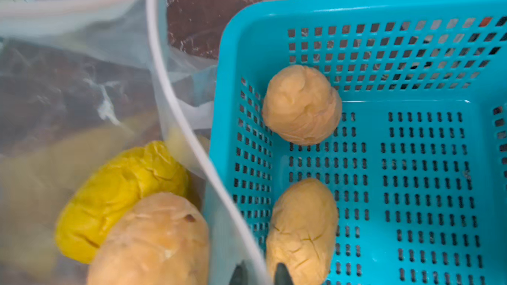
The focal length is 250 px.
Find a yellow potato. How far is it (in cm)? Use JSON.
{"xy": [300, 103], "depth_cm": 19.8}
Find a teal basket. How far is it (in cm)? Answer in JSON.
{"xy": [467, 163], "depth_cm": 23.8}
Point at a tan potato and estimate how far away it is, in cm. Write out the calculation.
Position in the image: (303, 224)
Edge pixels: (270, 229), (334, 244)
Size in the image = √((334 - 270)² + (244 - 229)²) = 66 px
True size ≈ 5.0 cm
Depth = focal length · true size / size in the image = 250 · 5.0 / 66 = 18.9 cm
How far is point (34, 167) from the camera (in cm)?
31.9
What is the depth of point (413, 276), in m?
0.224
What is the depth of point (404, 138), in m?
0.249
